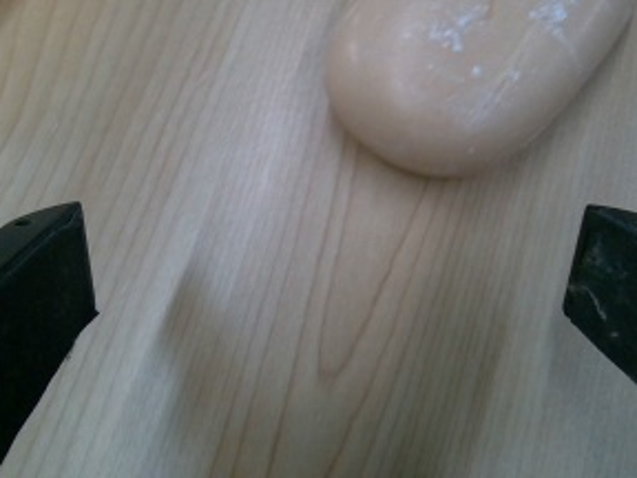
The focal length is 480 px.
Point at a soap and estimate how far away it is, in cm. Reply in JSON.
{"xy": [478, 52], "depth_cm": 10.6}
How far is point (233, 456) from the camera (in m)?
0.112
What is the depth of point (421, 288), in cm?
11.8
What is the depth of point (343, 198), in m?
0.125
